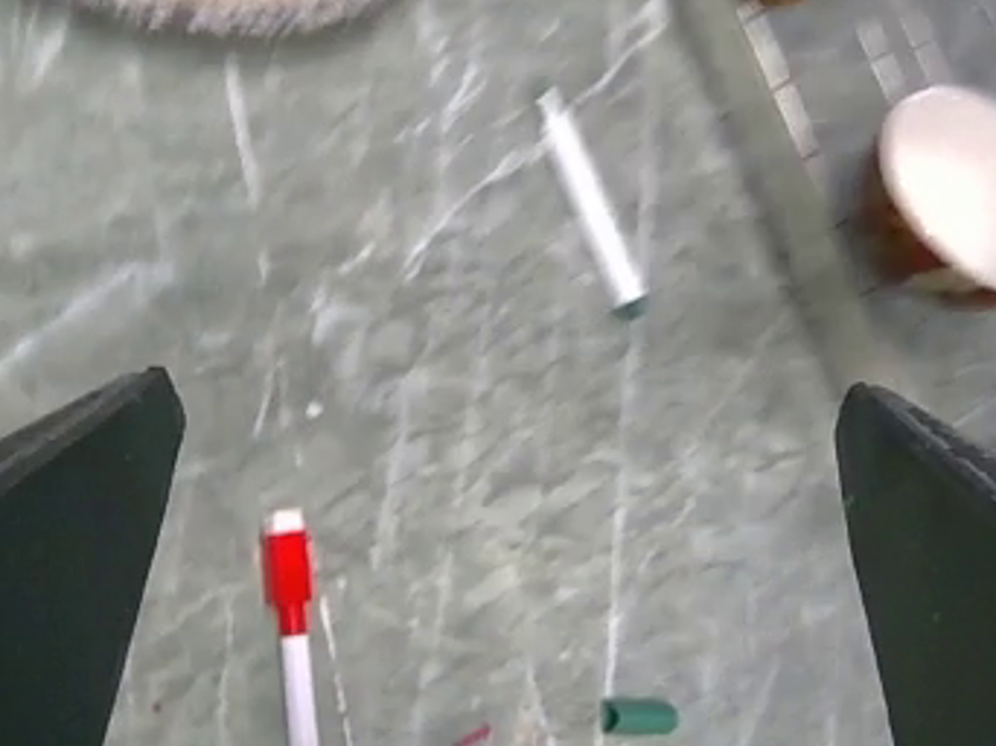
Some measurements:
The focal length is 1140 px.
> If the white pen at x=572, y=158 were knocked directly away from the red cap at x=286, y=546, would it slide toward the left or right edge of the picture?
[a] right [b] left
[a] right
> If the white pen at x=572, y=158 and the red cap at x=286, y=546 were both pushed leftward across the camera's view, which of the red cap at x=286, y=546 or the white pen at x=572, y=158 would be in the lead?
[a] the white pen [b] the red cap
[b] the red cap
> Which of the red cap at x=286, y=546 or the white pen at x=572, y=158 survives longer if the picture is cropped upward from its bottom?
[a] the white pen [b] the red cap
[a] the white pen
